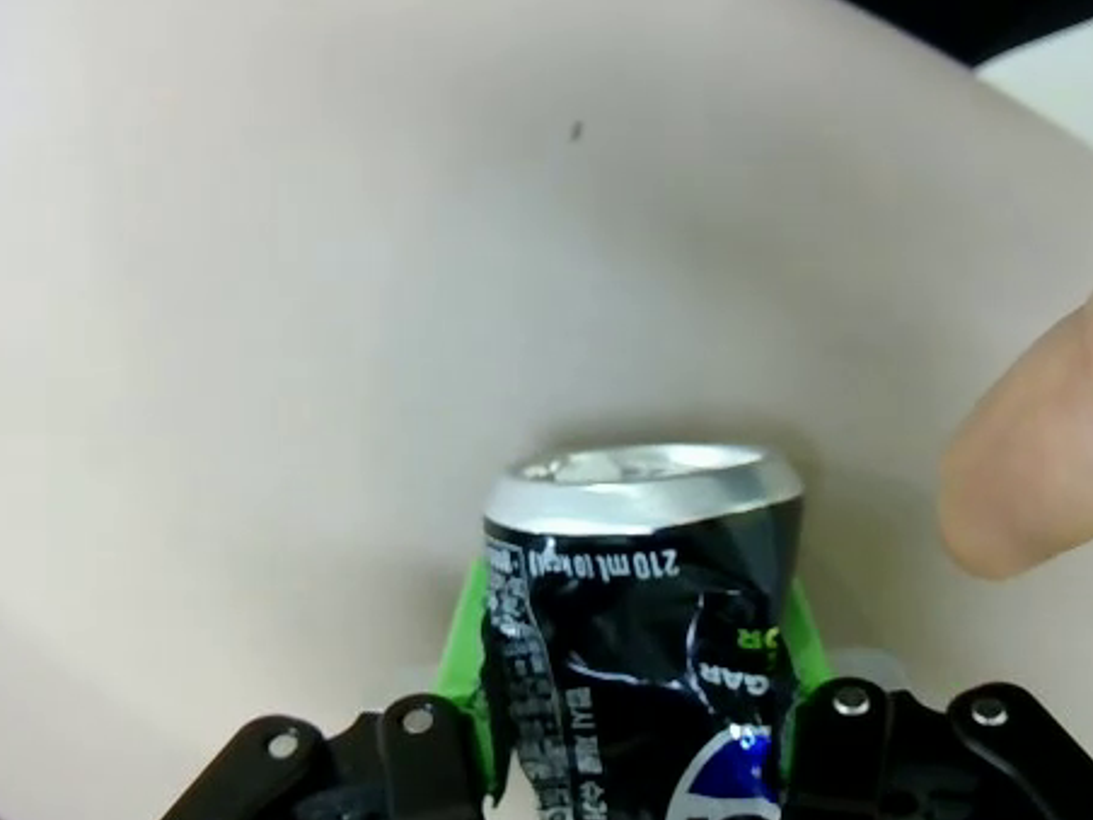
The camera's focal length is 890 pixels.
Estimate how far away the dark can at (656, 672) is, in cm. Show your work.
True size ≈ 4.2 cm
Edges: (489, 672), (791, 672)
Size in pixels = 791 - 489 = 302 px
Distance from the camera = focal length × true size / size in pixels = 890 × 4.2 / 302 = 12.4 cm
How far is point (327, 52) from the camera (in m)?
0.161
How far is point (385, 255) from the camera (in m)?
0.164
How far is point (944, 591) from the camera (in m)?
0.159
